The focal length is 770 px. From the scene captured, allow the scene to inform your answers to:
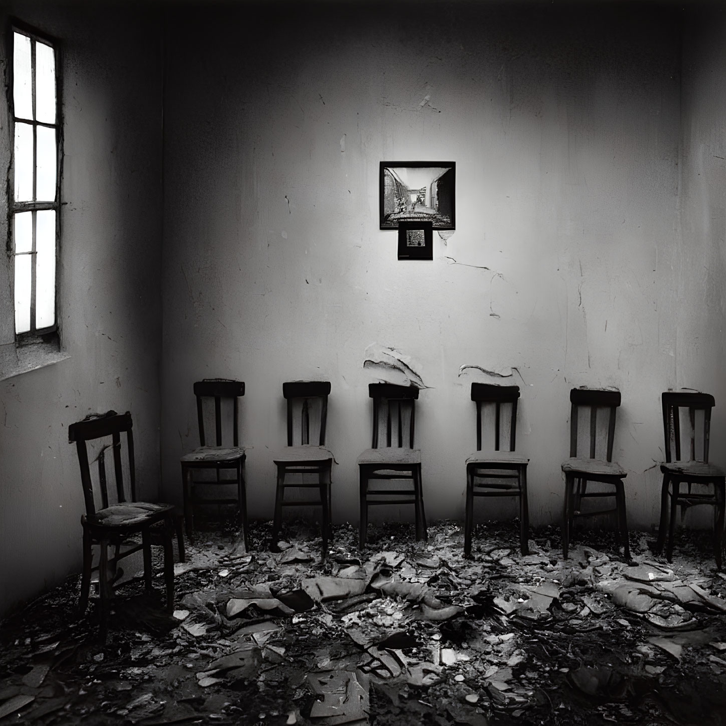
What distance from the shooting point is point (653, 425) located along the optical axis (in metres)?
4.81

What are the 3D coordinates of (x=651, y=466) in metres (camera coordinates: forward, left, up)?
(4.82, -1.80, -0.65)

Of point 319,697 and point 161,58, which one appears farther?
point 161,58

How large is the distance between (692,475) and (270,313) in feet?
8.71

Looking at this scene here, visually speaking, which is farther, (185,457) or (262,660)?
(185,457)

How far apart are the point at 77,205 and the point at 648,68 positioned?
3412 millimetres

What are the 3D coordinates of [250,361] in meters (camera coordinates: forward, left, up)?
(4.96, 0.72, 0.01)

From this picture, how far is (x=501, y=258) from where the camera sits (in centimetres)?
482

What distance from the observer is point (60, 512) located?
3.84m

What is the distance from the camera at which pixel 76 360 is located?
3979 mm

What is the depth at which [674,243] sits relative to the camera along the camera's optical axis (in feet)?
15.5

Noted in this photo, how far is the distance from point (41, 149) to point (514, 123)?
2.72 m

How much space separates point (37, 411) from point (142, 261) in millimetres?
1362

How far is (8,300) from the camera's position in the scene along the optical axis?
3406mm

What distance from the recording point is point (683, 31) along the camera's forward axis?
4605 mm

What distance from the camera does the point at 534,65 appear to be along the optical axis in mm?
4719

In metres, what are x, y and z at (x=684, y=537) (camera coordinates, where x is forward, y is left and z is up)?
(4.66, -1.94, -1.05)

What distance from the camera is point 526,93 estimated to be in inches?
186

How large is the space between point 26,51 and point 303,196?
1.80m

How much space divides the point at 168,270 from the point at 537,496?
2.76 meters

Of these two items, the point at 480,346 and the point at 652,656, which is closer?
the point at 652,656
